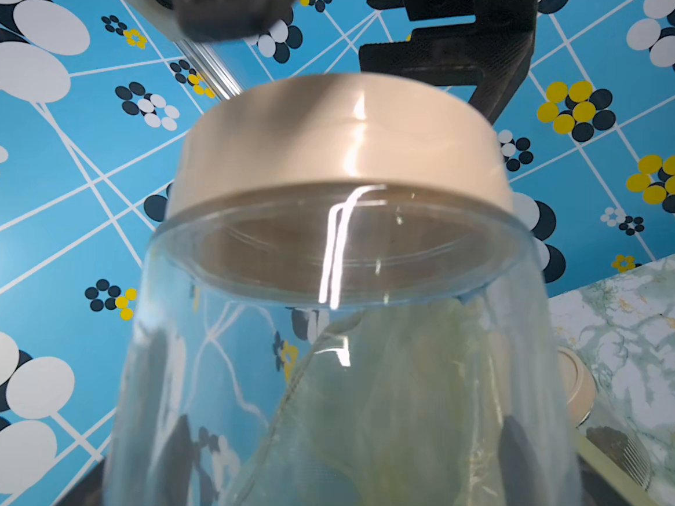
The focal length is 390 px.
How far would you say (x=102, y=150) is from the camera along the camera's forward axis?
53.2 centimetres

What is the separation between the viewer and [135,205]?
1.768 feet

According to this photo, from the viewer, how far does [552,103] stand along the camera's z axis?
553 millimetres

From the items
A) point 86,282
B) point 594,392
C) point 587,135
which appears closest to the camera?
point 594,392

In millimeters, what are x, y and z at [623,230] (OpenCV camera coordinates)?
(450, -36, 615)

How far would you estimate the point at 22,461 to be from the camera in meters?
0.376

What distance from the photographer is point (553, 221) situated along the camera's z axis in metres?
0.650

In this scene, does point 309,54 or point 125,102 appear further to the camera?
point 309,54

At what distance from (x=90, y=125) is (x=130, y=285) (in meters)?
0.226

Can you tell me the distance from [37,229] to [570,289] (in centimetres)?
81.0

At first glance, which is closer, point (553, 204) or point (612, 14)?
point (612, 14)

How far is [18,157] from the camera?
45.5 cm

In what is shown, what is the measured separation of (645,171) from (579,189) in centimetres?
8.4

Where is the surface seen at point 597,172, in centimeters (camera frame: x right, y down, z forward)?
(39.3, -11.5, 58.3)

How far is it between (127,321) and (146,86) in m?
0.367

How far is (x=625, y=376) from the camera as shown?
1.573ft

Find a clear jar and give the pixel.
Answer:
[338,402]

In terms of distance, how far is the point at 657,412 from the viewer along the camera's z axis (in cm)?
42.9
